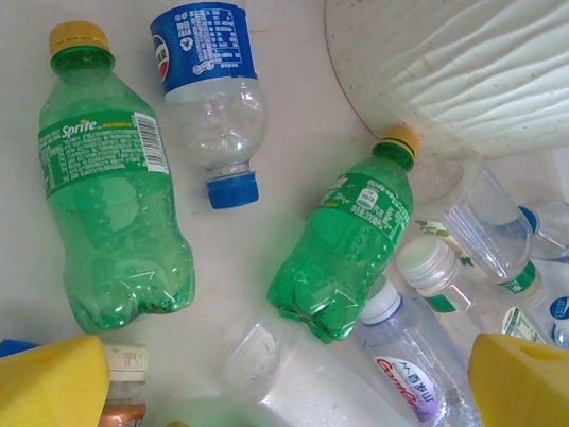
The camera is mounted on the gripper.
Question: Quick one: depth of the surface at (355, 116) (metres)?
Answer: Seen from the camera, the surface at (355, 116) lies at a depth of 0.338m.

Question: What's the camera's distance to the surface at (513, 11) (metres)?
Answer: From where the picture was taken, the surface at (513, 11) is about 0.205m away.

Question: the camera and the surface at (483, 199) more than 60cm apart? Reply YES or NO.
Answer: NO

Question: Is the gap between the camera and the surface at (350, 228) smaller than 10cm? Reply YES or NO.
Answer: NO

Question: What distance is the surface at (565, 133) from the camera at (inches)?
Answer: The surface at (565, 133) sits 10.1in from the camera.

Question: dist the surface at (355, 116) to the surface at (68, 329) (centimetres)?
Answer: The surface at (355, 116) and the surface at (68, 329) sit about 25.1cm from each other.

